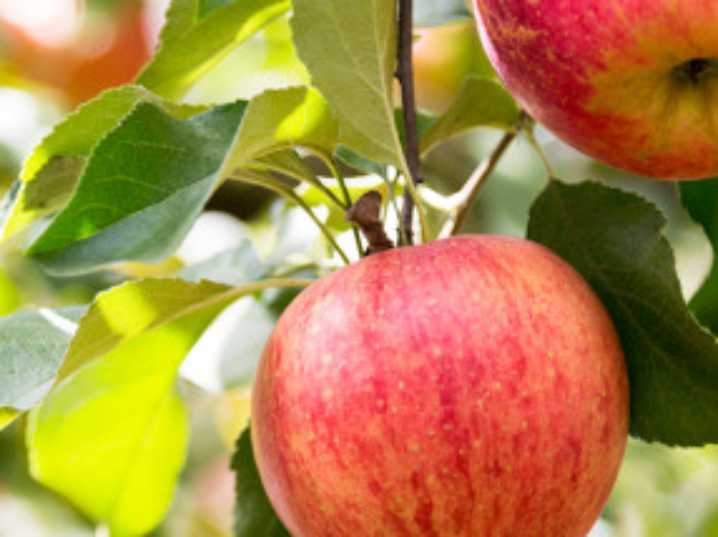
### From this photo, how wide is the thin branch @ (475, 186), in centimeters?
0.4

